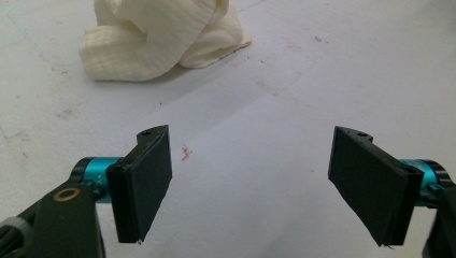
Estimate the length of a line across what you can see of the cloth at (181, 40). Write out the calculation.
Physical span ≈ 15.6 cm
Edge pixels: (83, 40), (251, 40)
Span in pixels = 251 − 83 = 168 px
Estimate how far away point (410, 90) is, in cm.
20.5
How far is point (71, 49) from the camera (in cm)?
23.9
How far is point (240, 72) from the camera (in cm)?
21.7
